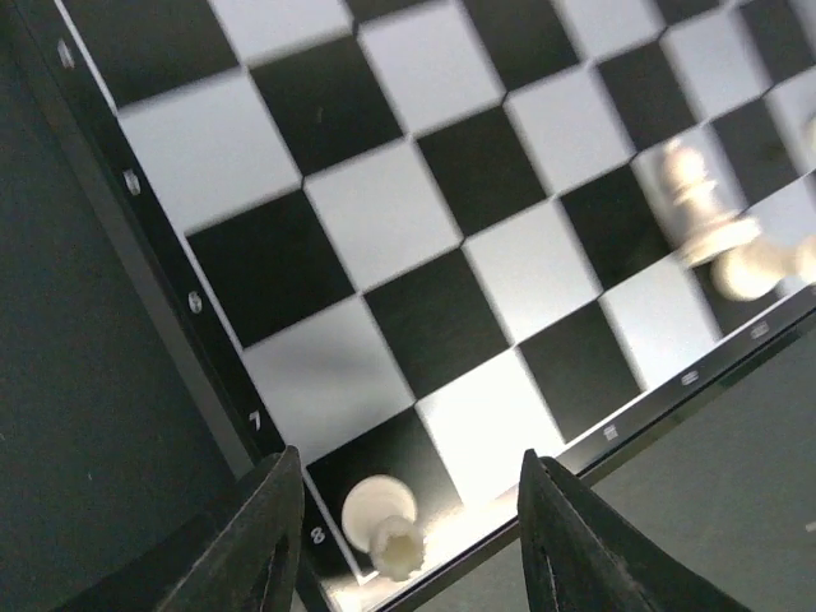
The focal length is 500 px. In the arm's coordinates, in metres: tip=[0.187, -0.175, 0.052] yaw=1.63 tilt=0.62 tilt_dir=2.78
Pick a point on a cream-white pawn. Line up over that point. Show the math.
Cream-white pawn: at (380, 502)
Spot straight below the gripper: (379, 454)
Error right in the image ≈ -0.002 m
Error up in the image ≈ -0.010 m
Image right, in the arm's axes = (cos(yaw), sin(yaw)) = (cos(1.63), sin(1.63)) = (-0.059, 0.998)
Image up, in the arm's axes = (-sin(yaw), cos(yaw)) = (-0.998, -0.059)
Move = error right · image right + error up · image up = -0.002 · (-0.059, 0.998) + (-0.010) · (-0.998, -0.059) = (0.010, -0.001) m
Goal = tip + move = (0.187, -0.175) + (0.010, -0.001) = (0.197, -0.176) m
Length of the move = √(0.010² + (-0.001)²) = 0.010 m
Lined up before moving (within 0.02 m)? 0.010 < 0.02, so yes
